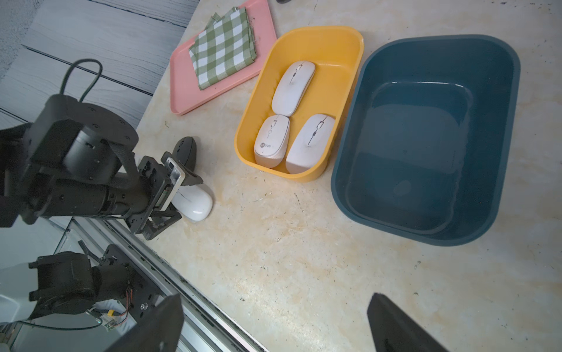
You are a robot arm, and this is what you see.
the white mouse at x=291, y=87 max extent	4.0 in
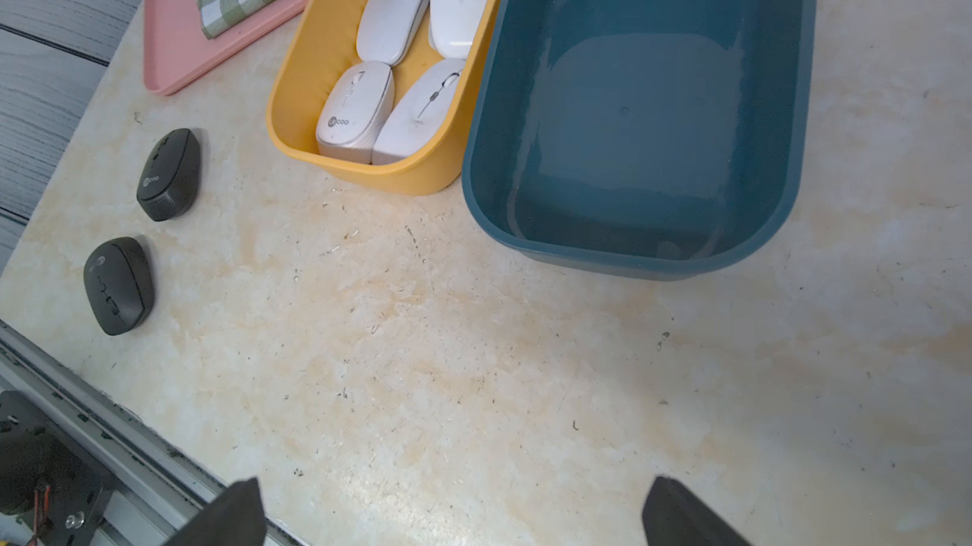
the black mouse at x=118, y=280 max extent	3.2 in
